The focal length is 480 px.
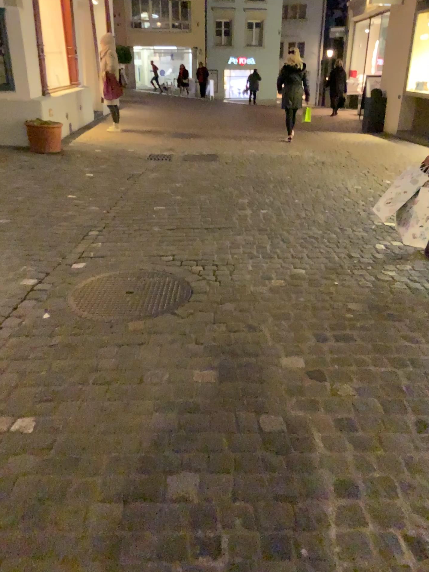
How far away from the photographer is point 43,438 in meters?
1.76

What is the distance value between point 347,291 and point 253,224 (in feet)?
4.74

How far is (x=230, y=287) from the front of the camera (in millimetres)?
2939

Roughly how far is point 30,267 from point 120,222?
43.8 inches

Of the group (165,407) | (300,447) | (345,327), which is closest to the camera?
(300,447)

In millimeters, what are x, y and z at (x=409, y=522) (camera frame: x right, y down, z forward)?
(574, 696, 1434)

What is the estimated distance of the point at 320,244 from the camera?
12.0ft

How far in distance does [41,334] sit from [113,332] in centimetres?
36

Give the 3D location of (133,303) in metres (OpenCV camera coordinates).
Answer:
(-0.46, 0.10, 2.76)

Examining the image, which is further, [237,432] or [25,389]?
[25,389]

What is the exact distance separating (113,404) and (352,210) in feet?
11.2

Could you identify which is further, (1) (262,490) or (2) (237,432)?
(2) (237,432)

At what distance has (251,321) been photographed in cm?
256

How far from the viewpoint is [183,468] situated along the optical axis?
163 centimetres

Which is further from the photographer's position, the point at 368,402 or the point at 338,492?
the point at 368,402

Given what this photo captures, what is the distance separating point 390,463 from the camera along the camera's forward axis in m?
1.65

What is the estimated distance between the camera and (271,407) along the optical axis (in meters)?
1.93

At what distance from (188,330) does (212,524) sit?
45.5 inches

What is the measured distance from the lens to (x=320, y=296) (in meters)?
2.81

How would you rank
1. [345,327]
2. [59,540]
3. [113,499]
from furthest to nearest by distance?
[345,327] → [113,499] → [59,540]

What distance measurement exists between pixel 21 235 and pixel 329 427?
2923 mm

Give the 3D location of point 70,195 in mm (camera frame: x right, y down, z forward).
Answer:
(-1460, -924, 4884)

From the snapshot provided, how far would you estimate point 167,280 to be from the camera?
3047 mm
